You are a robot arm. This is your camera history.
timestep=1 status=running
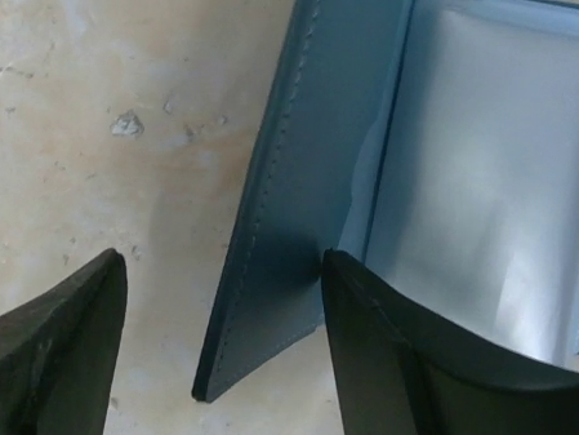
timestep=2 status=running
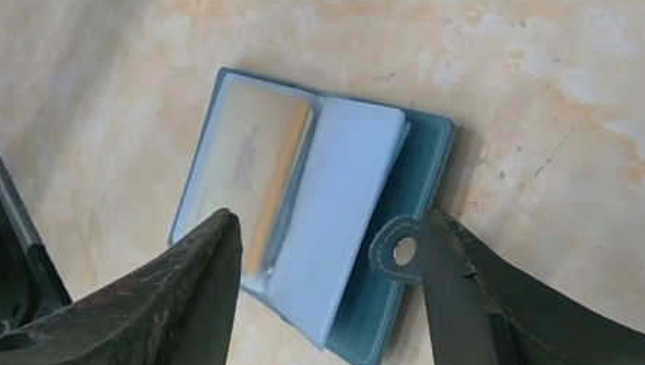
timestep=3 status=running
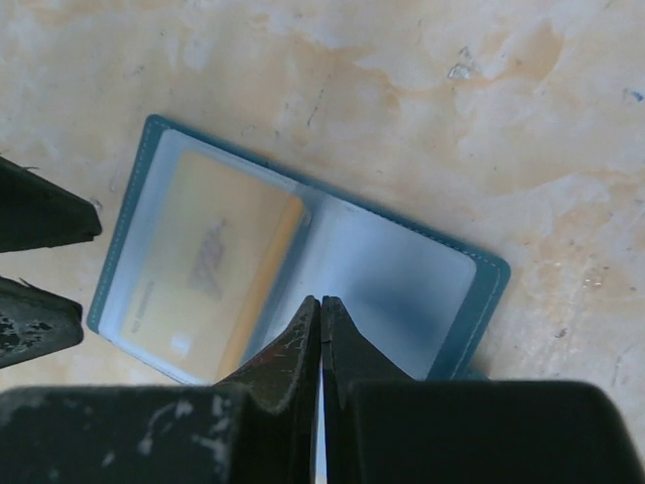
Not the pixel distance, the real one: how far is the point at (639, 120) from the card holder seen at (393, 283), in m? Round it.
0.10 m
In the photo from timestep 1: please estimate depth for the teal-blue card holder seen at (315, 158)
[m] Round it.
0.13 m
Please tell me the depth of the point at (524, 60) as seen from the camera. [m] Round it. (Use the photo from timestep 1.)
0.15 m
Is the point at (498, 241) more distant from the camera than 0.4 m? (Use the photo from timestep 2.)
no
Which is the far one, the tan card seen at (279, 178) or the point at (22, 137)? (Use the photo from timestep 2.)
the point at (22, 137)
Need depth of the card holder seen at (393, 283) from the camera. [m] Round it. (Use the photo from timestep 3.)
0.16 m
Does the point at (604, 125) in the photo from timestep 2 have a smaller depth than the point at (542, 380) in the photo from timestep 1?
no
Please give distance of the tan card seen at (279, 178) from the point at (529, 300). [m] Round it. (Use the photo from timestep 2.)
0.21 m
